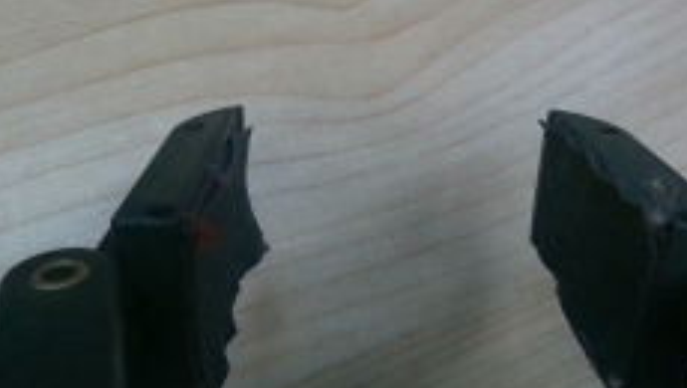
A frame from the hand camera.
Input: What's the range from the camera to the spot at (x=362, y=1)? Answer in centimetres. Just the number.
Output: 14.7
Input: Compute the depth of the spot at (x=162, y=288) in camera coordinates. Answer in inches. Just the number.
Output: 2.9
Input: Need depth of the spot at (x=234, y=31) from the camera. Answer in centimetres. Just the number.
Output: 14.2
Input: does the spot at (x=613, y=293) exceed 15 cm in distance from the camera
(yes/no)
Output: no
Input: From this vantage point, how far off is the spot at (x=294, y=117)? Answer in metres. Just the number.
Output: 0.133
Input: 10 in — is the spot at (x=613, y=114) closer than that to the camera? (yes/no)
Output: yes
